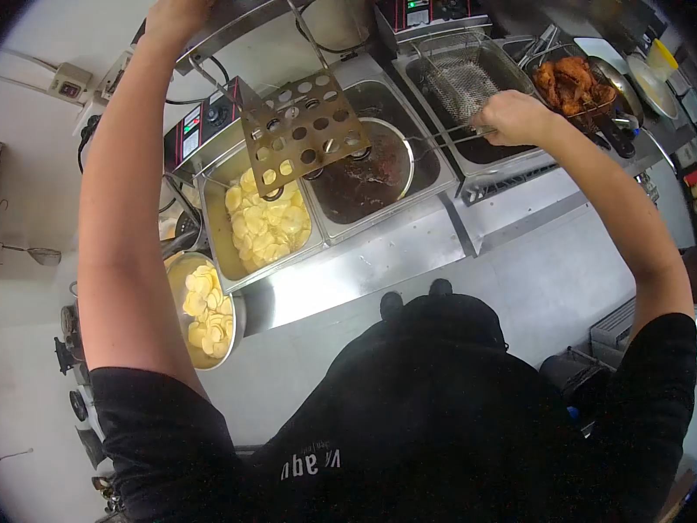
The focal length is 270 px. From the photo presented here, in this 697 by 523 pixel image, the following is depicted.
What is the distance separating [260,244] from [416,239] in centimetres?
37.3

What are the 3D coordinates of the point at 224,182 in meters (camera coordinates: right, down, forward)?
(-0.348, -0.226, 0.674)

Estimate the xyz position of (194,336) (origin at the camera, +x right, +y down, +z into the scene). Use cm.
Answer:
(-48.2, 23.1, 71.2)

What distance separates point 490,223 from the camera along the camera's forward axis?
1.952ft

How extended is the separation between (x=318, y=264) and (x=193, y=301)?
0.44m

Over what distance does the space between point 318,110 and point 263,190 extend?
0.490ft

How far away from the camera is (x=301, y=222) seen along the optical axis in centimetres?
60.9

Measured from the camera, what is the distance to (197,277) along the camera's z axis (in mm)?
733

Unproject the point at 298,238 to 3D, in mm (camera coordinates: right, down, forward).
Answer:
(-114, -54, 610)

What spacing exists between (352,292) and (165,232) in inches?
26.84

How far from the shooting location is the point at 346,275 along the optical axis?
64.9 cm

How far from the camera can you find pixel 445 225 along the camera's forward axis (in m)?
0.59

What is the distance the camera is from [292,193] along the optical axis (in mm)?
622

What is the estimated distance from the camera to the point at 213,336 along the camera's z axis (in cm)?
70.4

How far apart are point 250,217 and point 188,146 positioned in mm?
249

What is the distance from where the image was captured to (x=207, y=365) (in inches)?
28.26

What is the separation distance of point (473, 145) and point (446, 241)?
0.862 feet

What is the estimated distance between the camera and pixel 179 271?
2.409 ft
